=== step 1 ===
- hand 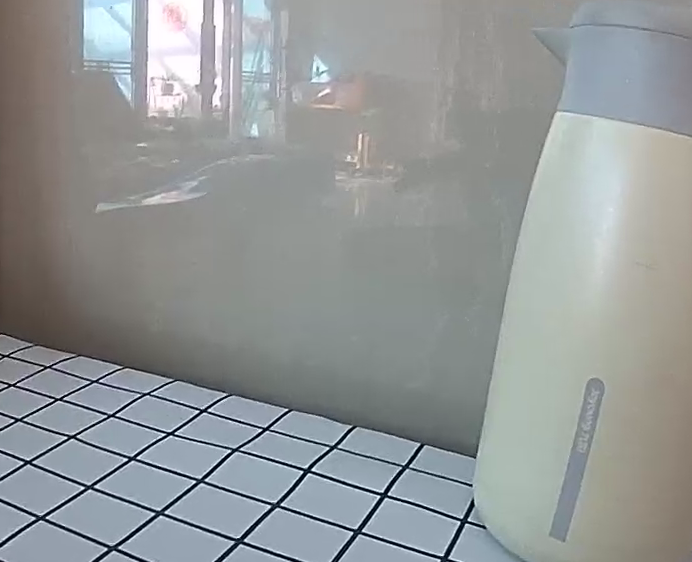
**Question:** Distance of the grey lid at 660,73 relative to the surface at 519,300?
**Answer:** About 13.1 centimeters.

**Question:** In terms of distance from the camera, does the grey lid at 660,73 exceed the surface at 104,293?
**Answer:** No.

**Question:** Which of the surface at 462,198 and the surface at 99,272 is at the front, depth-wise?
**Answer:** The surface at 462,198.

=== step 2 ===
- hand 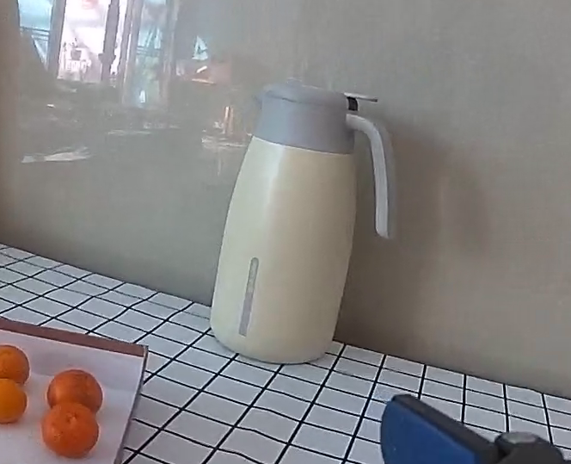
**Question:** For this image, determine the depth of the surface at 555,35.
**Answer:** About 65.3 centimeters.

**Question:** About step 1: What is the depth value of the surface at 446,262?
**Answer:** About 49.4 centimeters.

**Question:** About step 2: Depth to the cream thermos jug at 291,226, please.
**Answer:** About 62.1 centimeters.

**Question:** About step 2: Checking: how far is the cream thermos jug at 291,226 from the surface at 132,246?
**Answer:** About 29.9 centimeters.

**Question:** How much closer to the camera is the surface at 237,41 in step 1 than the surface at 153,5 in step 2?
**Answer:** 25.7 centimeters.

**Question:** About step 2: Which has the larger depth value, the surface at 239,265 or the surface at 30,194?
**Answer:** The surface at 30,194.

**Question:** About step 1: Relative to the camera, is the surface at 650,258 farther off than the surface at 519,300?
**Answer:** No.

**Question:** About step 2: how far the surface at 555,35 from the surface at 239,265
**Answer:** About 43.5 centimeters.

